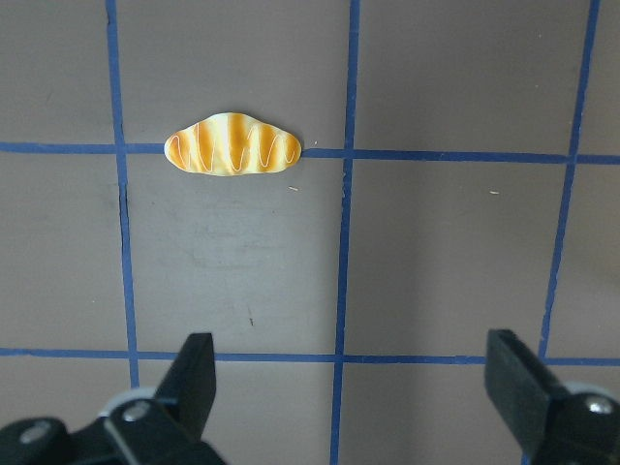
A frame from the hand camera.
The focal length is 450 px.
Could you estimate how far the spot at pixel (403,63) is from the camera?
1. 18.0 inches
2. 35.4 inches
1. 18.0 inches
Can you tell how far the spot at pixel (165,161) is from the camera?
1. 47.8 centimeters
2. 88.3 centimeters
1. 47.8 centimeters
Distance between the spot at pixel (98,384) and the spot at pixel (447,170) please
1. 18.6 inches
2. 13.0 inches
1. 18.6 inches
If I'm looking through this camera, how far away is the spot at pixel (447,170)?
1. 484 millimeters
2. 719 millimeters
1. 484 millimeters
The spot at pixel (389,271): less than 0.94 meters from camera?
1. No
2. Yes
2. Yes
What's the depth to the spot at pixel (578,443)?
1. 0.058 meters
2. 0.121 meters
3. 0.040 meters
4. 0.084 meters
4. 0.084 meters
